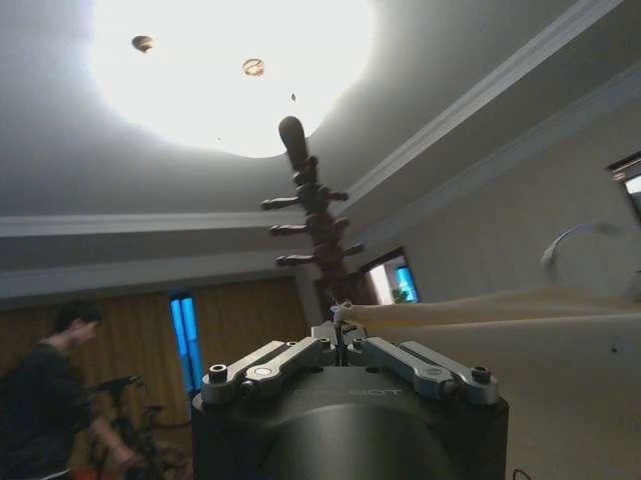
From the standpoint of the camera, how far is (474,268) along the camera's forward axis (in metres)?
4.128

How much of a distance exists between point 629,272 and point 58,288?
497.9 centimetres

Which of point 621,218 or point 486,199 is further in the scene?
point 486,199

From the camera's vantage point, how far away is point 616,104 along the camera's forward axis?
3.009 m

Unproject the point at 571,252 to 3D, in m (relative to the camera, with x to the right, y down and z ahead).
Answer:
(2.201, 0.083, 3.340)

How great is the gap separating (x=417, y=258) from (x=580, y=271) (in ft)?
5.844

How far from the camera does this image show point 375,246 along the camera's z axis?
5324 mm

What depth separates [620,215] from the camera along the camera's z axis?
9.956 feet

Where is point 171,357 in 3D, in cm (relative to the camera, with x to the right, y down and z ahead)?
(-161.5, 128.8, 437.1)

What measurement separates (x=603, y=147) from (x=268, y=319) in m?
3.981

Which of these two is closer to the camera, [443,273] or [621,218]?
[621,218]

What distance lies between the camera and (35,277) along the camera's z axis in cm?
368.4

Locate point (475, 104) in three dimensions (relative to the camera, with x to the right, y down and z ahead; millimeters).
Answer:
(1175, -1024, 2867)

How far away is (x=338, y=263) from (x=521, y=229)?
10.704ft

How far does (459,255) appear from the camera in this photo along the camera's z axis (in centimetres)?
426.7

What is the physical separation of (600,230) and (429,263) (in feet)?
5.879

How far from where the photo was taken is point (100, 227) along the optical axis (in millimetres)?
3254

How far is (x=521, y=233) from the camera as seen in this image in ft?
12.105

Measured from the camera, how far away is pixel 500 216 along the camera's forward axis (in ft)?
12.614

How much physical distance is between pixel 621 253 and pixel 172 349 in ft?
14.333
